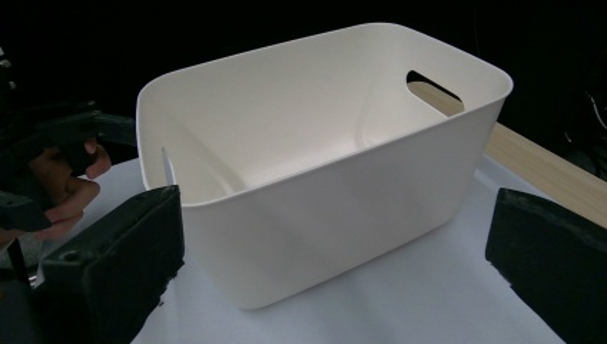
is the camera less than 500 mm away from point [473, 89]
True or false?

True.

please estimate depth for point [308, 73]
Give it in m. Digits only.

0.335

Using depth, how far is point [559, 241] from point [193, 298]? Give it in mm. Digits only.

278

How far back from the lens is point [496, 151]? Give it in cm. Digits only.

40.4

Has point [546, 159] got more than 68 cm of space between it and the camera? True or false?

False.

